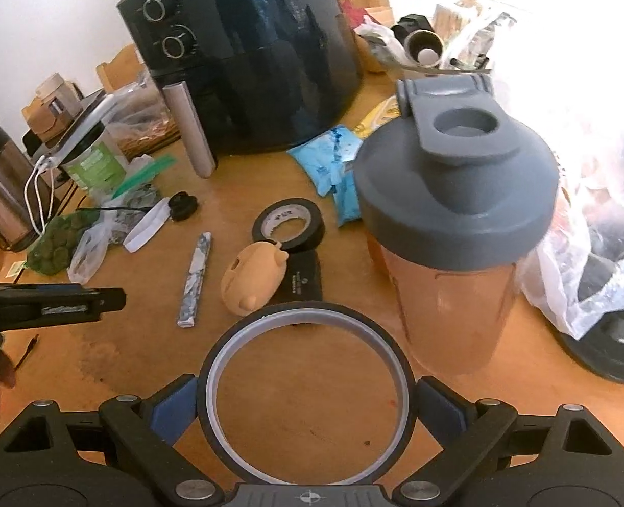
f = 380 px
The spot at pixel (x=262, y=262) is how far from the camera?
About 317 millimeters

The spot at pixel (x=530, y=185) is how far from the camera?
About 124 millimeters

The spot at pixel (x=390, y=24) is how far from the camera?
About 531 millimeters

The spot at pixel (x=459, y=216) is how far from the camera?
About 127 millimeters

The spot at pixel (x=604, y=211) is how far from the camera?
About 246 millimeters

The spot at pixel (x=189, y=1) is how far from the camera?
About 341 millimeters

